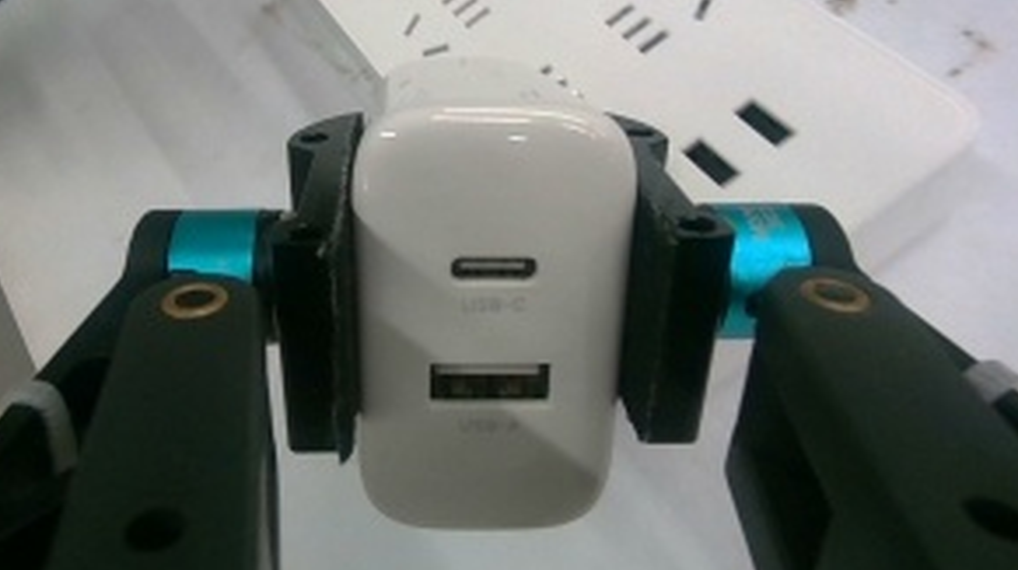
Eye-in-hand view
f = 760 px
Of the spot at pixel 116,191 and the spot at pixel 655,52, the spot at pixel 655,52 is higher.
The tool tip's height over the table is 8.0 cm.
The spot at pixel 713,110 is 2.9 cm above the table.
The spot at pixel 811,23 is 3.0 cm above the table.
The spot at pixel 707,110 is 3.0 cm above the table.
